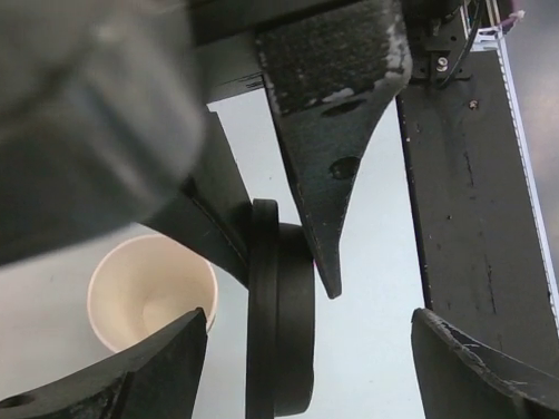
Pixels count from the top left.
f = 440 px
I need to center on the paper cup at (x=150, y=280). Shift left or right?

left

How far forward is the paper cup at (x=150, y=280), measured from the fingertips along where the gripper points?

about 15 centimetres

